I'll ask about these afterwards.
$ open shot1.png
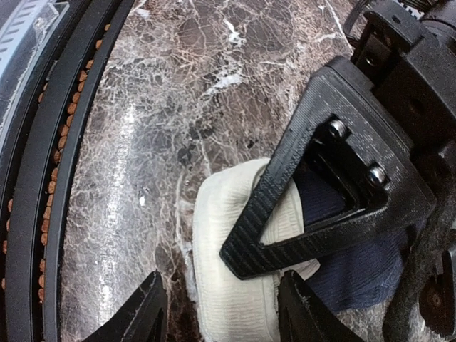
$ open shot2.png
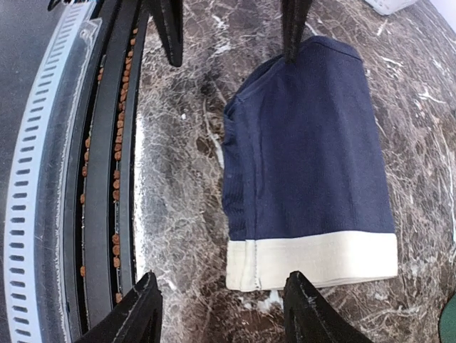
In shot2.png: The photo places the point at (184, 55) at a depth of 22.4 cm.
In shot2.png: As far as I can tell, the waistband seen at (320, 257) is 15.9 cm from the camera.
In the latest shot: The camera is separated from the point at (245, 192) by 16.6 cm.
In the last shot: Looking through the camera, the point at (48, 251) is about 15.2 cm away.
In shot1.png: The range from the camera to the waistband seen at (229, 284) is 8.7 cm.
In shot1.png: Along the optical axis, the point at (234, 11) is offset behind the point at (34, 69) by 4.2 cm.
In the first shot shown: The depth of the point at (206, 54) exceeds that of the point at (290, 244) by 7.2 cm.
